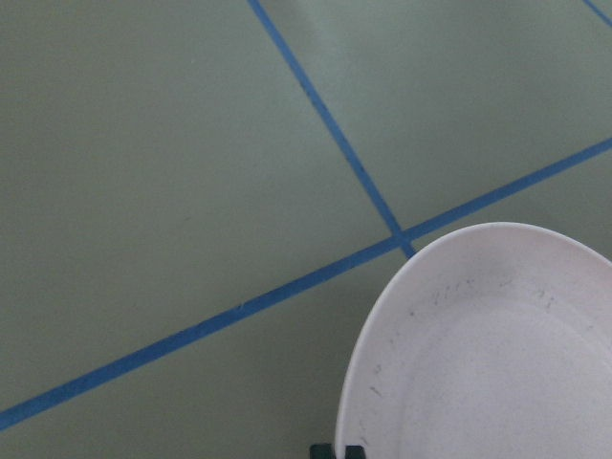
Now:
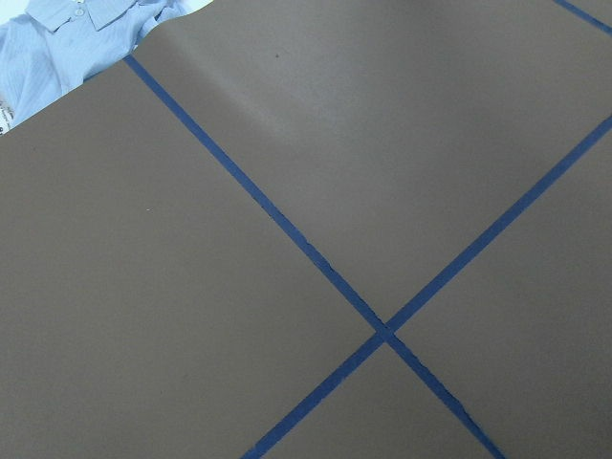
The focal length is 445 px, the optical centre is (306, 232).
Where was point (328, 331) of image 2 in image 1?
[343, 222]
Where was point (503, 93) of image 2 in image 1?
[550, 80]
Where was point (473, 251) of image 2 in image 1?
[498, 196]
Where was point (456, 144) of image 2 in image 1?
[500, 106]
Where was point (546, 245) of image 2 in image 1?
[566, 212]
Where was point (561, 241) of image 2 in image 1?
[580, 213]
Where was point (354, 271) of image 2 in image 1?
[381, 178]
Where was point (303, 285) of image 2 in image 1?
[328, 175]
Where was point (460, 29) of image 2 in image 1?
[521, 19]
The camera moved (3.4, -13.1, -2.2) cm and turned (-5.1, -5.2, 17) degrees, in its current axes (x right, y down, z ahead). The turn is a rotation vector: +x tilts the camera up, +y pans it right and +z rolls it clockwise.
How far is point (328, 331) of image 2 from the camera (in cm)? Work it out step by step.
In image 1: (343, 222)
Lens distortion: small
Corrected for the turn = (343, 222) rotated by (5.1, 5.2, -17) degrees = (373, 166)
Disparity in y = 166 - 331 = -165 px
Pixels from centre = 166 - 232 = -66 px
Depth = (focal length * move down - pixels from centre * move ahead) / disparity = (445 * (-13.1) - (-66) * (-2.2)) / (-165) = (-5829.5 - 145.2) / (-165) = -5974.7 / (-165) = 36.2 cm
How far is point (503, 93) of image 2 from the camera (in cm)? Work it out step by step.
In image 1: (550, 80)
Lens distortion: small
Corrected for the turn = (550, 80) rotated by (5.1, 5.2, -17) degrees = (549, -53)
Disparity in y = -53 - 93 = -146 px
Pixels from centre = -53 - 232 = -285 px
Depth = (focal length * move down - pixels from centre * move ahead) / disparity = (445 * (-13.1) - (-285) * (-2.2)) / (-146) = (-5829.5 - 627) / (-146) = -6456.5 / (-146) = 44.2 cm
